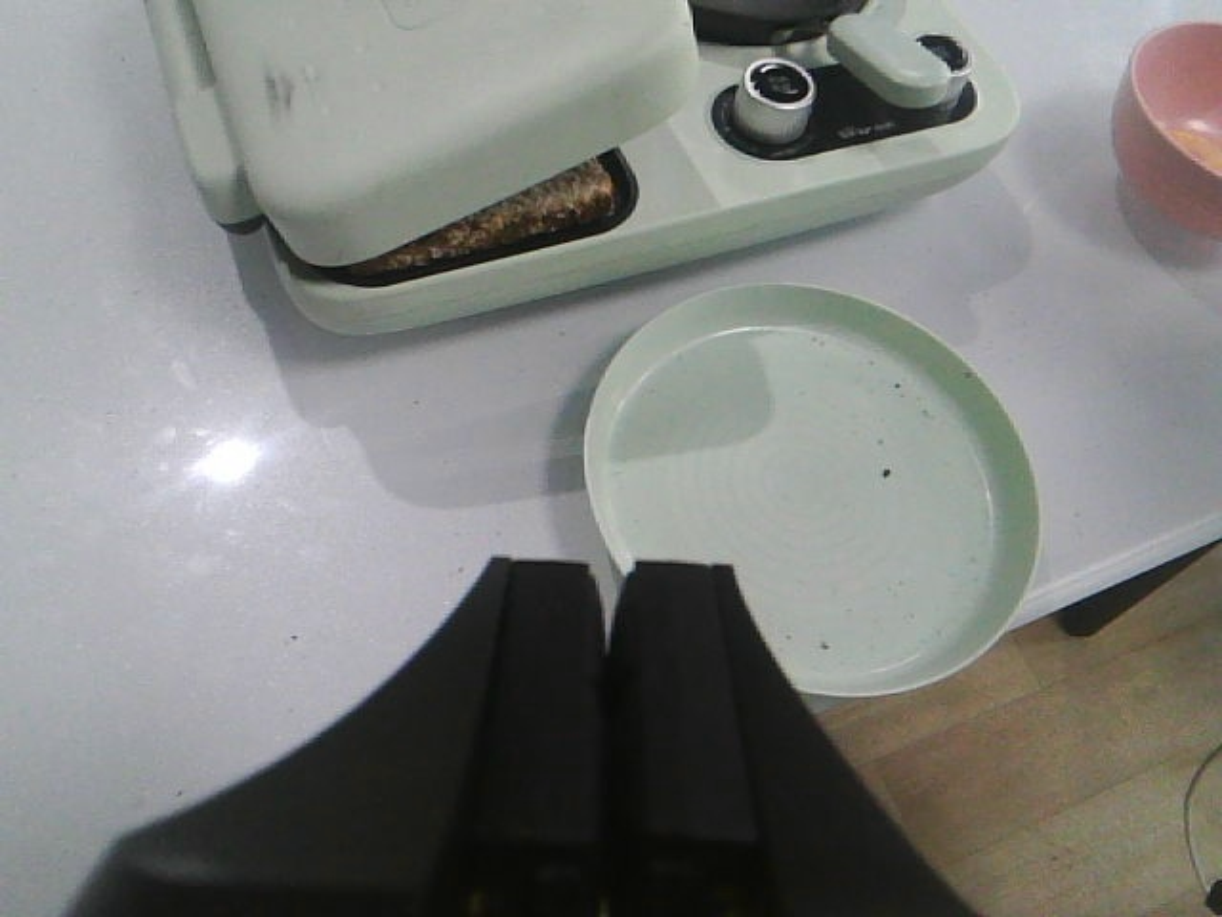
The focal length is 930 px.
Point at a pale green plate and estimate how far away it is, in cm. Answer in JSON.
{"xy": [791, 434], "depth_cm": 39.7}
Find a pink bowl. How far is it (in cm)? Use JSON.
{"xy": [1169, 100], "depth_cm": 51.5}
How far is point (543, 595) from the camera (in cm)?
10.5
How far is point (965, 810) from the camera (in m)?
1.081
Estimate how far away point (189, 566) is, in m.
0.345
